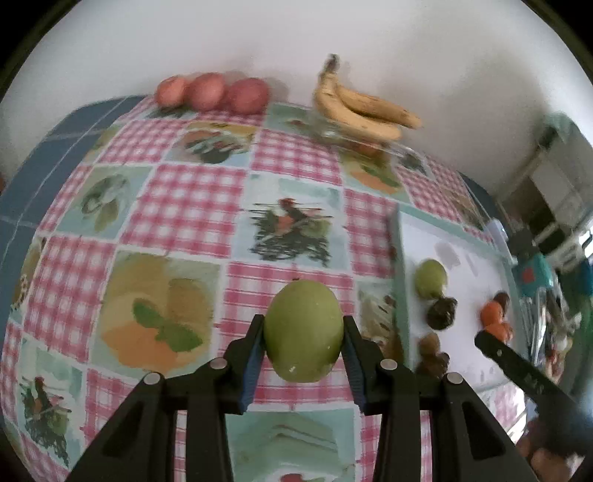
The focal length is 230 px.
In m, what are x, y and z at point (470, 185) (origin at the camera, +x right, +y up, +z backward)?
(0.493, 0.218, -0.495)

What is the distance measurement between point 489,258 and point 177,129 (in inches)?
23.49

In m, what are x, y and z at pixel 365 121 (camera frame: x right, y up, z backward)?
(0.104, 0.220, -0.301)

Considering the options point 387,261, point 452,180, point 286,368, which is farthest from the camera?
point 452,180

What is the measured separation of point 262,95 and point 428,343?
0.442 metres

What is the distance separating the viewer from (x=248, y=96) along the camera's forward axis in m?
0.310

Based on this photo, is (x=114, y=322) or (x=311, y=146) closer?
(x=114, y=322)

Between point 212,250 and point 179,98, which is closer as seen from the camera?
point 212,250

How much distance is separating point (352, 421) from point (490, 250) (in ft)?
1.233

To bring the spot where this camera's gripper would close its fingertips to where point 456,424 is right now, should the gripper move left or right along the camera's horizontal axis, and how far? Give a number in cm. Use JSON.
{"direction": "right", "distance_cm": 4.5}

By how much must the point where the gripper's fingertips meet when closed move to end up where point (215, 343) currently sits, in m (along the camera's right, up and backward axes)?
(-0.069, -0.033, -0.039)

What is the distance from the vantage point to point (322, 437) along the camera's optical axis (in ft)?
0.491

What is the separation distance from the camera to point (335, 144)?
35.2 centimetres

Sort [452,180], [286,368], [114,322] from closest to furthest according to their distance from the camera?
[286,368] → [114,322] → [452,180]

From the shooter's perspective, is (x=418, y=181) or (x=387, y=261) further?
(x=418, y=181)

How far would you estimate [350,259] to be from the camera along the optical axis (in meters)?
0.245

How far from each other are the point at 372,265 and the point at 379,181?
15.5 cm

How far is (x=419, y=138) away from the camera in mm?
449

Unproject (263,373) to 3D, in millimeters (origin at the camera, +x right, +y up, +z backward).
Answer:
(-30, -92, -168)

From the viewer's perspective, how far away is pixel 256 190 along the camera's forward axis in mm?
257

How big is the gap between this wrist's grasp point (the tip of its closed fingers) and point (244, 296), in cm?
8.2

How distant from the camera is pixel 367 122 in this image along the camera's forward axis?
11.89 inches

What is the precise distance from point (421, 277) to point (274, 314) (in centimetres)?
20.0

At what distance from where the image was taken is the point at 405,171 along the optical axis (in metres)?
0.385

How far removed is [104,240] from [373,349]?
0.262 m

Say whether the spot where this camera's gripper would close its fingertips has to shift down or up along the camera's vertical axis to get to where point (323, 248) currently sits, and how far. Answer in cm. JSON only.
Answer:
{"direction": "up", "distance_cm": 4.7}

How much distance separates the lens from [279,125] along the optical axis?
0.352m
